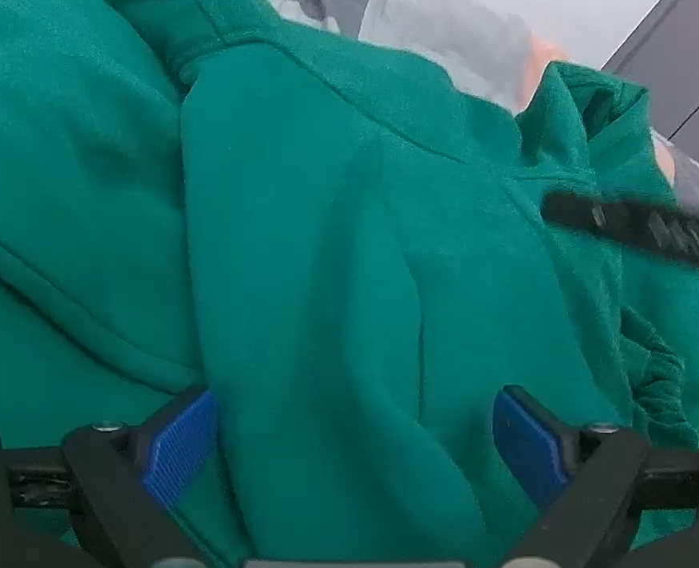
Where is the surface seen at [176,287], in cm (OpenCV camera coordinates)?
(-6.2, 0.1, 20.8)

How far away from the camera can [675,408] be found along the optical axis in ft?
0.946

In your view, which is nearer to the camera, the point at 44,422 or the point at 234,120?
the point at 44,422

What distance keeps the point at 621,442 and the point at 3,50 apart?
23.7cm

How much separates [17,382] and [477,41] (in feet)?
1.529

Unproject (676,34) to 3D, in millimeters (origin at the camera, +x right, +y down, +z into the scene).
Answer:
(1039, -798, 1592)

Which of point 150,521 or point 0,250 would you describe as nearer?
point 150,521

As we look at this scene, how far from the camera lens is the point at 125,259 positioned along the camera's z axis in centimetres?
19.9

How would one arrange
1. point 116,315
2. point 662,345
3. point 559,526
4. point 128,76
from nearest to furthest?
point 559,526
point 116,315
point 128,76
point 662,345

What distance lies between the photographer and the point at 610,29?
1693 mm

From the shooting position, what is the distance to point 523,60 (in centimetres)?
50.4

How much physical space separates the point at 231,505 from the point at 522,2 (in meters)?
1.778

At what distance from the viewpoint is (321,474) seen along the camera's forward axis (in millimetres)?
167

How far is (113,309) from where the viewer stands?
191 millimetres

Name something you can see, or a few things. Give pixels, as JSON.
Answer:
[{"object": "large green hoodie", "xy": [343, 203]}]

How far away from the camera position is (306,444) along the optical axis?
0.563 feet

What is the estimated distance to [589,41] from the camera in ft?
5.653

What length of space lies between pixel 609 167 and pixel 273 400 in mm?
374
